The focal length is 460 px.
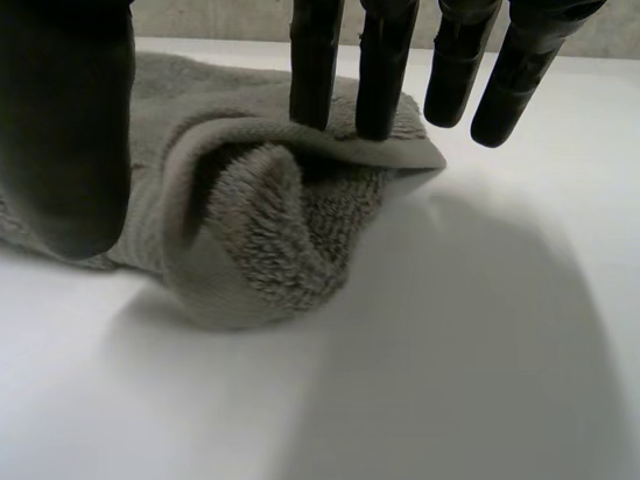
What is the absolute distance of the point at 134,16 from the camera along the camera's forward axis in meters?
0.726

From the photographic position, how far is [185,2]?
69.5 cm

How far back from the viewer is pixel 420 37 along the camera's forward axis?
632 millimetres

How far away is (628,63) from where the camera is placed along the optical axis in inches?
21.97

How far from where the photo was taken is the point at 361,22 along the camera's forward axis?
0.645 m

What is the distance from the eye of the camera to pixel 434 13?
61.5 centimetres

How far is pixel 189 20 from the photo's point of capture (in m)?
0.707

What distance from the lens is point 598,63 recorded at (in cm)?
56.2

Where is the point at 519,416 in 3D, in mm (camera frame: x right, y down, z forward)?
(68, 61, 157)

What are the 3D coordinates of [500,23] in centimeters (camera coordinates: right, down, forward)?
(23.3, -27.9, 59.9)

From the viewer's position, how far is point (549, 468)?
0.143m

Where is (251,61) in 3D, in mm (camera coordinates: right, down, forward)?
(-86, -224, 577)
